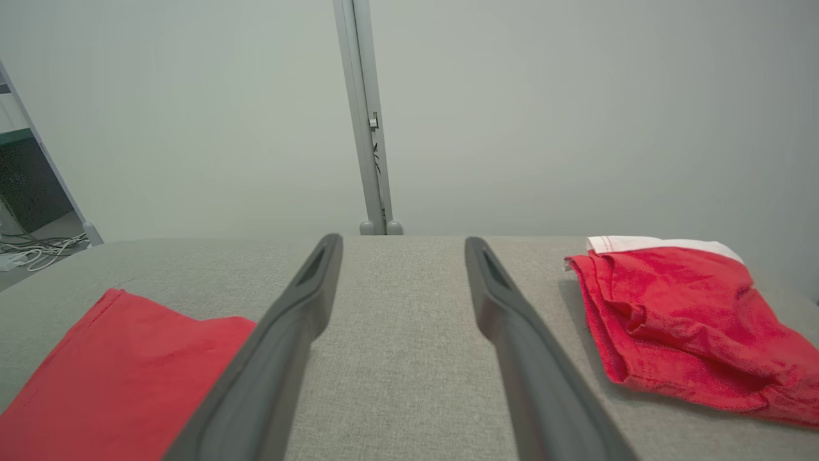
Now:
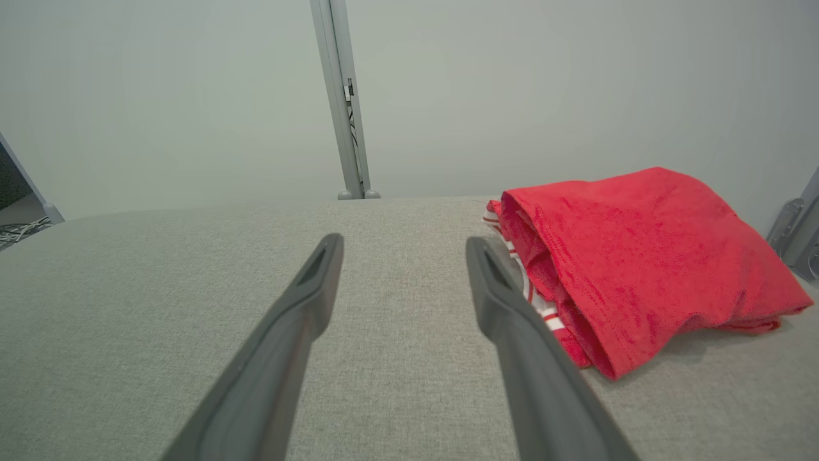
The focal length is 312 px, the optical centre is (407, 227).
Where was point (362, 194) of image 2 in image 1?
[384, 225]
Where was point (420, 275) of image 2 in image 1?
[437, 331]
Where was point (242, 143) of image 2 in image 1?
[269, 172]
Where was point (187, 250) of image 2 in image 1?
[203, 286]
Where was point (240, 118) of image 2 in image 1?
[268, 148]
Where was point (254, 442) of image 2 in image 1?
on the gripper
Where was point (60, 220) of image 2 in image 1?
[99, 241]
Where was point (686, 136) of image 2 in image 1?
[732, 169]
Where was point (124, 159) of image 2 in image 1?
[158, 184]
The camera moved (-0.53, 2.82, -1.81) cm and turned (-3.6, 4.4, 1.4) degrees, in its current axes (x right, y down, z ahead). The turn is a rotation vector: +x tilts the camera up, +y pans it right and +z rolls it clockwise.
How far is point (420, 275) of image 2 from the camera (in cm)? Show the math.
Match in image 1: (437, 331)
Lens distortion: small
Without the rotation = (437, 331) rotated by (3.6, -4.4, -1.4) degrees = (415, 309)
Disparity in y = 309 - 275 = 34 px
Pixels from centre = 309 - 227 = 82 px
Depth = (focal length * move down - pixels from centre * move ahead) / disparity = (312 * 2.82 - 82 * (-1.81)) / 34 = (879.84 - (-148.42)) / 34 = 1028.26 / 34 = 30.2 cm
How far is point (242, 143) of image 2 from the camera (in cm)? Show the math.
Match in image 1: (269, 172)
Lens distortion: small
Without the rotation = (269, 172) rotated by (3.6, -4.4, -1.4) degrees = (236, 153)
Disparity in y = 153 - 143 = 10 px
Pixels from centre = 153 - 227 = -74 px
Depth = (focal length * move down - pixels from centre * move ahead) / disparity = (312 * 2.82 - (-74) * (-1.81)) / 10 = (879.84 - 133.94) / 10 = 745.9 / 10 = 74.6 cm
